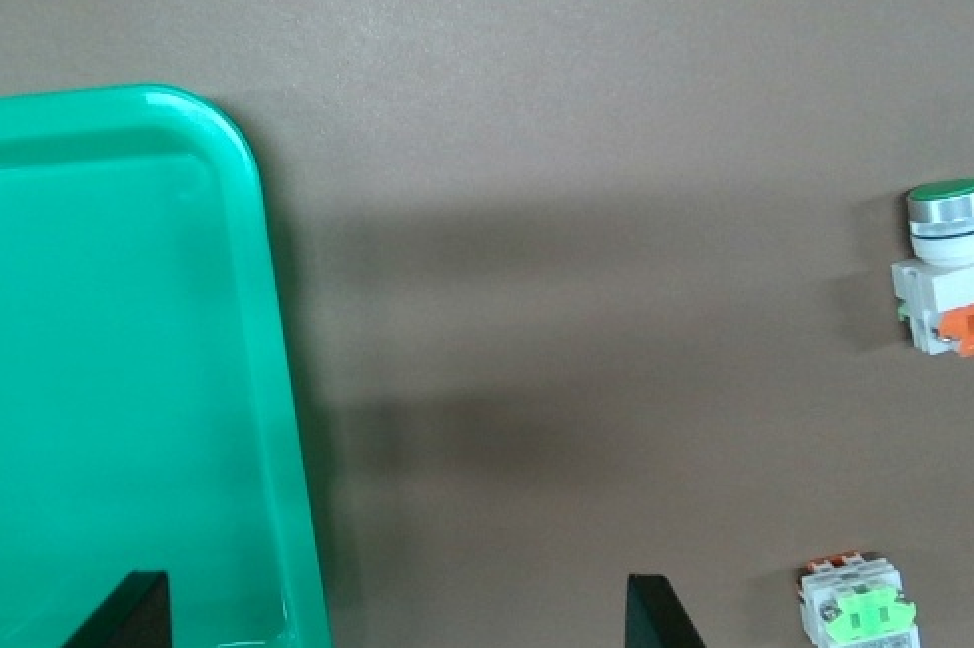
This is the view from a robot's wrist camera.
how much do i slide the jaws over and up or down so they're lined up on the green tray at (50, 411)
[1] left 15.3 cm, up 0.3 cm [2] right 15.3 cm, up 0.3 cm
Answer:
1
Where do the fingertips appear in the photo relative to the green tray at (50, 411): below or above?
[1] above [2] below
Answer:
2
